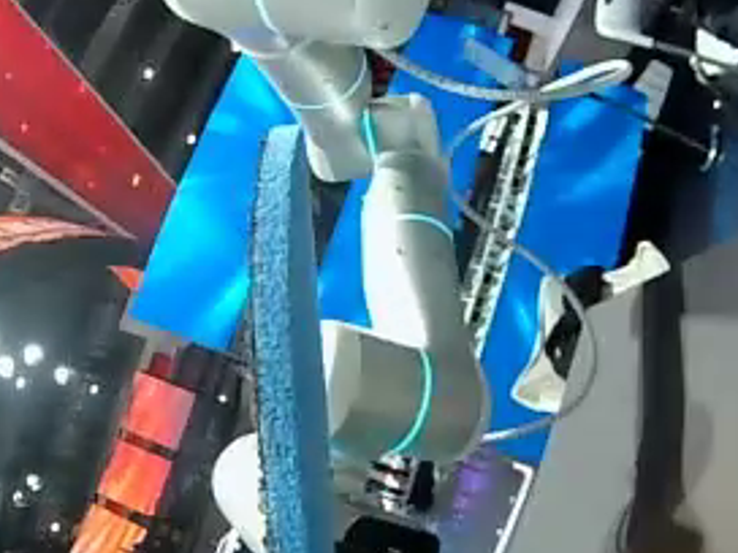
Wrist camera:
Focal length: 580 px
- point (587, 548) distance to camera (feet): 2.0
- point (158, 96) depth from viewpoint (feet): 20.3
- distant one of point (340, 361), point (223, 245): point (223, 245)
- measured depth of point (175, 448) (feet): 19.8
